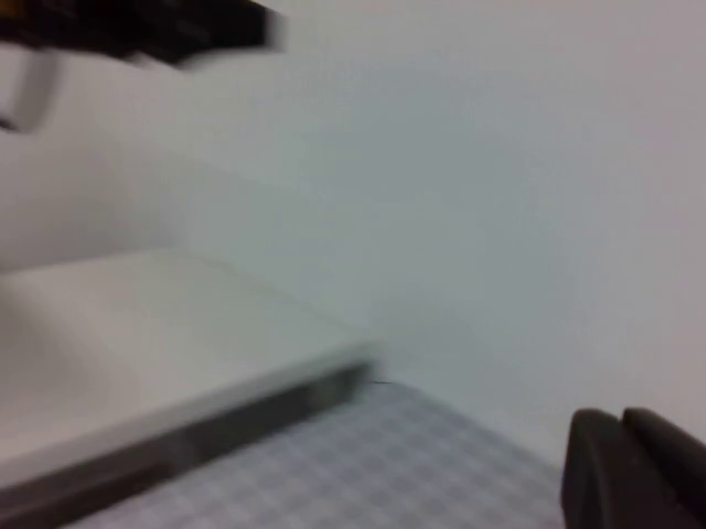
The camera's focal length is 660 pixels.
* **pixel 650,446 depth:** 3.8 inches
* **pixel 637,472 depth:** 3.5 inches
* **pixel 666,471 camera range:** 3.6 inches
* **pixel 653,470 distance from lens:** 3.5 inches
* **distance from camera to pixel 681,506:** 3.2 inches
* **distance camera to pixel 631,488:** 3.3 inches
